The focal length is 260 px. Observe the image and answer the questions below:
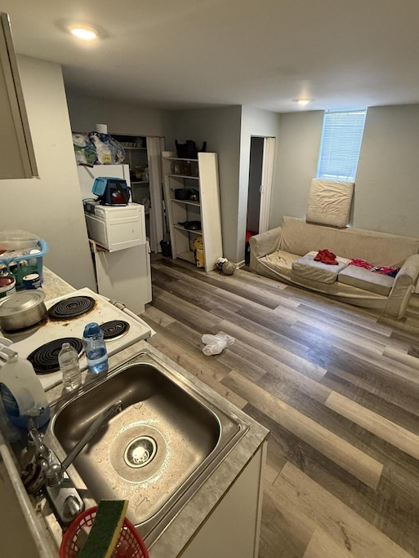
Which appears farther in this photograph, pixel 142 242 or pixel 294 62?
pixel 142 242

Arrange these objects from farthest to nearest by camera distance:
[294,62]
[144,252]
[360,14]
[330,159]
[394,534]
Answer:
[330,159]
[144,252]
[294,62]
[394,534]
[360,14]

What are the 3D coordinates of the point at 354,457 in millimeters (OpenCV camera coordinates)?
(895, 1075, 1661)

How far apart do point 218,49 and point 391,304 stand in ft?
9.70

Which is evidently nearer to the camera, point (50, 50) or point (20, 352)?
point (20, 352)

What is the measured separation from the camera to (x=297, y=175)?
4022 mm

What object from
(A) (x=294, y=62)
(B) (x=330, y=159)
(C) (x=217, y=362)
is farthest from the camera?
(B) (x=330, y=159)

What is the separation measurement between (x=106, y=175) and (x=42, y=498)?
2.59m

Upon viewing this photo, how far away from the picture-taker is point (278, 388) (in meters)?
2.12

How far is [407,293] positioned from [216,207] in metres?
2.70

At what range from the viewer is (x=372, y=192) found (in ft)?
11.0

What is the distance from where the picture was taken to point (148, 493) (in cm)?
94

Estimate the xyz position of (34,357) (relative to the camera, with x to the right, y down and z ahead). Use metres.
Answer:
(-0.70, 0.31, 1.17)

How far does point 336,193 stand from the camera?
3.59 metres

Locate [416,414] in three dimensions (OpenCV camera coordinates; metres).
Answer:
(1.50, 0.96, 1.89)

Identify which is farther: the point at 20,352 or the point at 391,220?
the point at 391,220

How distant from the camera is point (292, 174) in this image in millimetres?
4075

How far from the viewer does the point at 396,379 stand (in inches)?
84.8

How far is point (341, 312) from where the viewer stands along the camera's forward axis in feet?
9.98

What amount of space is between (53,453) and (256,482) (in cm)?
67

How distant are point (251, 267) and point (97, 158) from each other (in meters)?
2.52

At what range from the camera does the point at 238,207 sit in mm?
3750

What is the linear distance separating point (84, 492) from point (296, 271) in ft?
10.5
